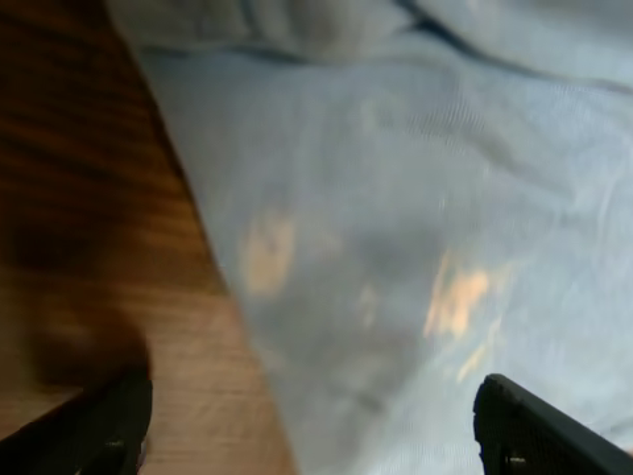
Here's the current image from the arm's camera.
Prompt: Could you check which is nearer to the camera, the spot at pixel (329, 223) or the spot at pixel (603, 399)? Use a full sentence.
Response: Between the spot at pixel (329, 223) and the spot at pixel (603, 399), the one closer to the camera is the spot at pixel (329, 223).

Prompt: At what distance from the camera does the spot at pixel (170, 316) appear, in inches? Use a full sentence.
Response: The range from the camera to the spot at pixel (170, 316) is 3.8 inches.

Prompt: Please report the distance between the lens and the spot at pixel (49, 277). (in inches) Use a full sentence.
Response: The camera sees the spot at pixel (49, 277) at a depth of 3.4 inches.

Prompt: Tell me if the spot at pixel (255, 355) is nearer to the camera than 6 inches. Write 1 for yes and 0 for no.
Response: 1

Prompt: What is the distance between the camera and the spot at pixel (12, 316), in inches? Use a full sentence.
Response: From the viewpoint of this photo, the spot at pixel (12, 316) is 3.4 inches away.

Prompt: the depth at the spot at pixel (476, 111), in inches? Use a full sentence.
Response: The z-distance from the camera to the spot at pixel (476, 111) is 3.9 inches.

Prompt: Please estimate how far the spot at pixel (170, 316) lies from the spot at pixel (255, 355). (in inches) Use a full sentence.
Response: A string stretched from the spot at pixel (170, 316) to the spot at pixel (255, 355) would measure 0.9 inches.

